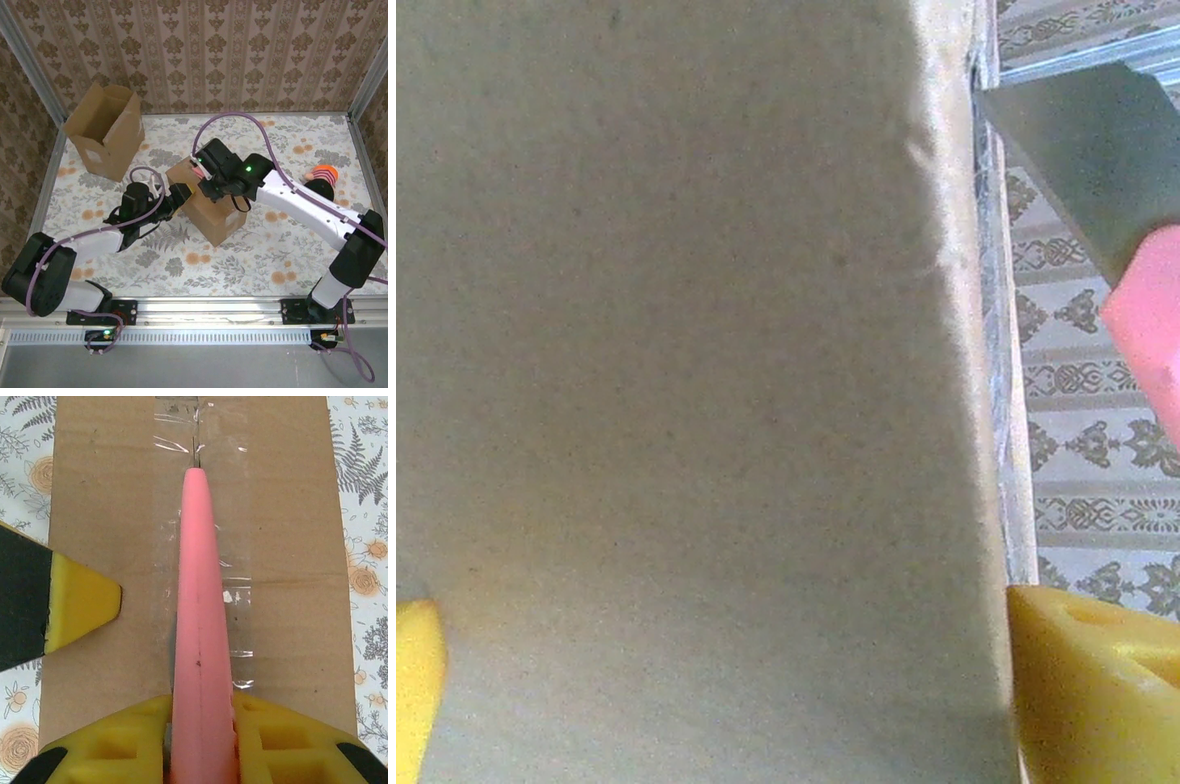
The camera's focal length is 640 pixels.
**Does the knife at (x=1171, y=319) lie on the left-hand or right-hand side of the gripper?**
Right!

